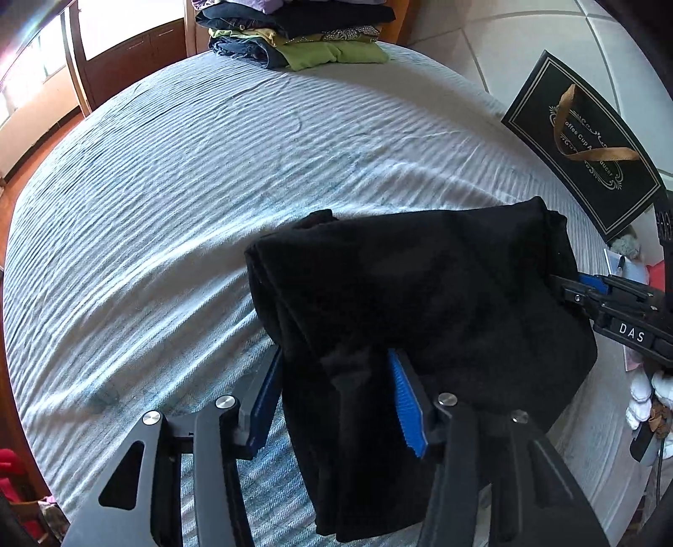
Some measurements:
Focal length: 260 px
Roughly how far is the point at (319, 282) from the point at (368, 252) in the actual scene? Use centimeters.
about 3.3 centimeters
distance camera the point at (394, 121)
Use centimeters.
about 23.7 centimeters
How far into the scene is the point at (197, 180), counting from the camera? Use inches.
about 6.5 inches
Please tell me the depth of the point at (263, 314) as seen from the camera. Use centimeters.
about 12.5 centimeters
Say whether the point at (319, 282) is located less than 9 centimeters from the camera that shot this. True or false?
false
